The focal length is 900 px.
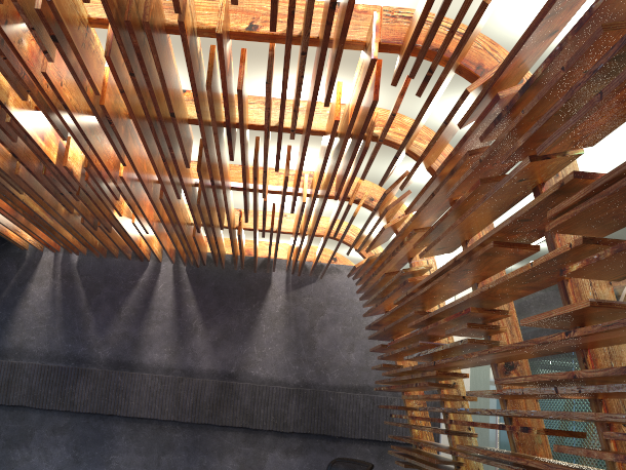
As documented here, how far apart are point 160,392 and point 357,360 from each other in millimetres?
2118

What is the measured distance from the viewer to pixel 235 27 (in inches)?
150

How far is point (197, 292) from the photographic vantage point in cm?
992

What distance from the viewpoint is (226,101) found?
421 cm

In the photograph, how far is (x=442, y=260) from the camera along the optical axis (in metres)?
10.3

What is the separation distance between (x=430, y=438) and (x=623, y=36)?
6218 mm

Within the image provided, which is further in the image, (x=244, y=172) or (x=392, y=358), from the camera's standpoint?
(x=392, y=358)

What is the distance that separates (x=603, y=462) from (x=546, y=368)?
1.32 metres

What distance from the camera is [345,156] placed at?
551cm

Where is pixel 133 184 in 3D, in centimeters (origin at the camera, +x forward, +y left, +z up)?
(647, 130, 37)

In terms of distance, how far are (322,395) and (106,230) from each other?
121 inches

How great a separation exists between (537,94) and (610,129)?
262 millimetres

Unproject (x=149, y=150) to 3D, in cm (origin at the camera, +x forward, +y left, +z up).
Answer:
(517, 95, 49)

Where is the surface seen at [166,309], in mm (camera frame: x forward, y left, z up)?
(9863, 1592, -799)

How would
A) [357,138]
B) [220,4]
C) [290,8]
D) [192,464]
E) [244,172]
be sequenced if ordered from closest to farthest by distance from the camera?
[290,8]
[220,4]
[357,138]
[244,172]
[192,464]

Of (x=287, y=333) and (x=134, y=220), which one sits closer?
(x=134, y=220)

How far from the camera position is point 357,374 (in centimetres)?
988

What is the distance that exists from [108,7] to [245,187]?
9.11ft

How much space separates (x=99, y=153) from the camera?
214 inches

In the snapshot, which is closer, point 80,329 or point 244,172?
point 244,172

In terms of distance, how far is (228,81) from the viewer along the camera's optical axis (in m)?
4.06

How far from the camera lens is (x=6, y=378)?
378 inches

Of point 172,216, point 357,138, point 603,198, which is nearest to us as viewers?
point 603,198
